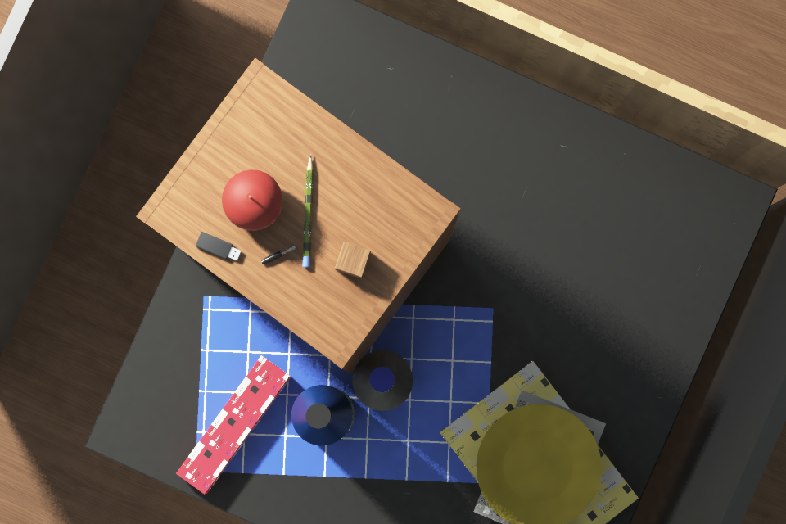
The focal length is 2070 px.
How much distance separates the camera from the pencil located at (x=308, y=214)? Measure in metres. -> 2.32 m
Looking at this photo, what's the depth of the bottle located at (x=322, y=415)? Measure in metres. -> 2.47 m
Say the depth of the USB stick located at (x=217, y=246). Measure in metres. -> 2.32 m
Pick the nearer of point (x=192, y=291) and point (x=285, y=149). -> point (x=285, y=149)
